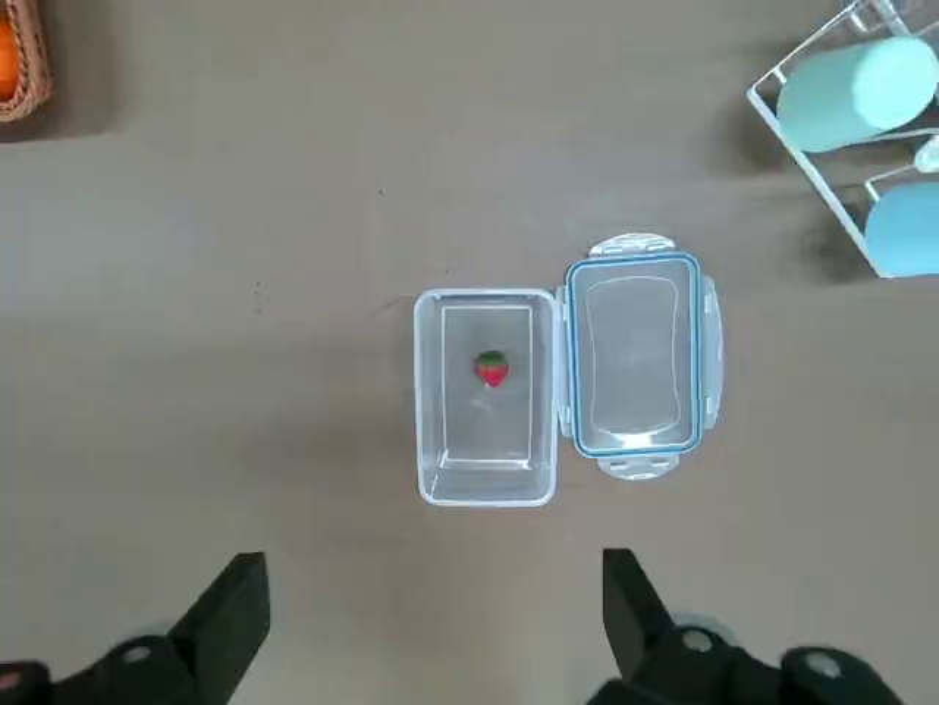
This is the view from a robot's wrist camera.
sideways offset the tiny red strawberry vs gripper
Report lengths in centimeters. Roughly is fine. Count left as positive.
-3
Along the approach direction, how far must the gripper still advance to reach the tiny red strawberry? Report lengths in centimeters. Roughly is fine.
40
